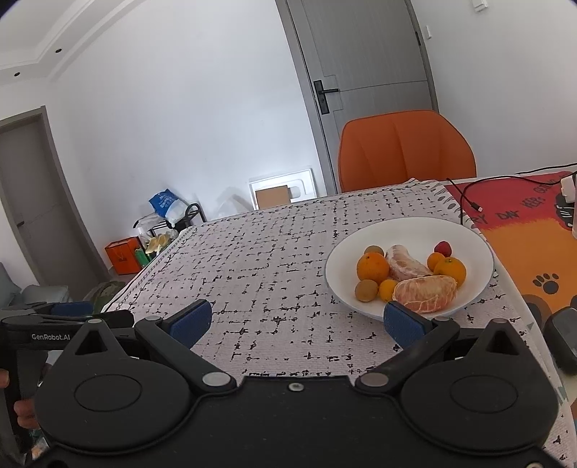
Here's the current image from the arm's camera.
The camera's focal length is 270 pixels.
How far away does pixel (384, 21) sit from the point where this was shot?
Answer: 126 centimetres
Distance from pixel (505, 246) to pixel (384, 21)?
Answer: 174 centimetres
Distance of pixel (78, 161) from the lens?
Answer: 201 centimetres
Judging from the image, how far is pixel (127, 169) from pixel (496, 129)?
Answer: 265 centimetres
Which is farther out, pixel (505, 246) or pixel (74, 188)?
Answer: Pixel (74, 188)
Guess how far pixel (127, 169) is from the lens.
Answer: 201 centimetres
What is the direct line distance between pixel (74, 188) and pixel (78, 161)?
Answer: 28 centimetres
